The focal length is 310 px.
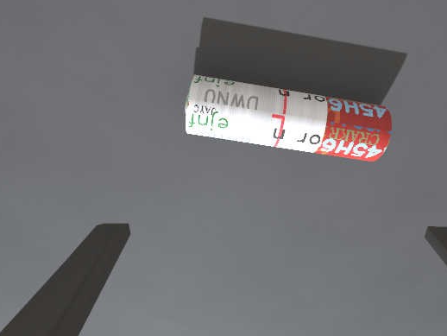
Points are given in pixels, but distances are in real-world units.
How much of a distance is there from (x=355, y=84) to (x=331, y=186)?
0.177ft

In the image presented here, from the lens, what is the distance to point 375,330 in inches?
9.71

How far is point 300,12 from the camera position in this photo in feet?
0.316

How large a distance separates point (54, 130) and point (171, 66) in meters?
0.063

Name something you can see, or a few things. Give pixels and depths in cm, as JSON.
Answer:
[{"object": "battery", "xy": [287, 119], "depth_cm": 10.1}]

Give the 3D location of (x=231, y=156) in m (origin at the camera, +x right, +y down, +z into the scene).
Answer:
(0.004, -0.005, 0.139)

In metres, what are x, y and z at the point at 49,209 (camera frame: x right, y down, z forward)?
(-0.095, 0.022, 0.176)

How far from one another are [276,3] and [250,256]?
0.143 m

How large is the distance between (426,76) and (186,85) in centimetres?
8.8

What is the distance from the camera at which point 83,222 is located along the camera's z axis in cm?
18.2

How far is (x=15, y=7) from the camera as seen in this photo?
105 mm

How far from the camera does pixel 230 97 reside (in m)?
0.101

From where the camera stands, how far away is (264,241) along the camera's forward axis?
0.589ft

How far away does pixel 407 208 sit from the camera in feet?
0.496

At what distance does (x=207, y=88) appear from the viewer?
102 millimetres
